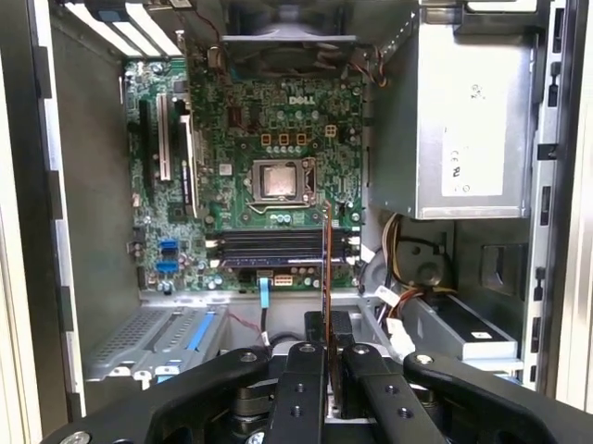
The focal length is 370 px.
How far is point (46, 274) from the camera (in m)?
0.239
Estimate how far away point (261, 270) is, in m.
0.395
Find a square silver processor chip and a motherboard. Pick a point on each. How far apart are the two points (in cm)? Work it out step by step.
Square silver processor chip: at (279, 178), depth ≈ 38.5 cm
Motherboard: at (239, 161), depth ≈ 38.8 cm
Difference in the image plane ≈ 4.6 cm
Depth difference = 38.8 − 38.5 = 0.3 cm
Straight-line distance = √(difference in the image plane² + depth difference²) = √(4.6² + 0.3²) = 4.6 cm
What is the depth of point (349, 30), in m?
0.247
